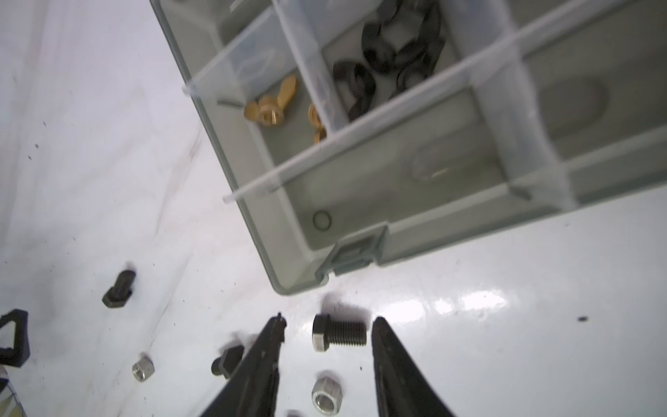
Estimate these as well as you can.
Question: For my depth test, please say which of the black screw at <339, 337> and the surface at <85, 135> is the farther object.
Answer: surface at <85, 135>

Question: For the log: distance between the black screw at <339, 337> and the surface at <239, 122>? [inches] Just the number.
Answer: 6.6

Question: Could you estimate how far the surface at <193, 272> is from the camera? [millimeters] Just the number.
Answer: 246

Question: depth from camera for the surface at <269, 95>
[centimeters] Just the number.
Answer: 17.5

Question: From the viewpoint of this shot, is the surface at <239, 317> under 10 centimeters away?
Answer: no

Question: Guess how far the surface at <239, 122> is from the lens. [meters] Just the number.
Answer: 0.173

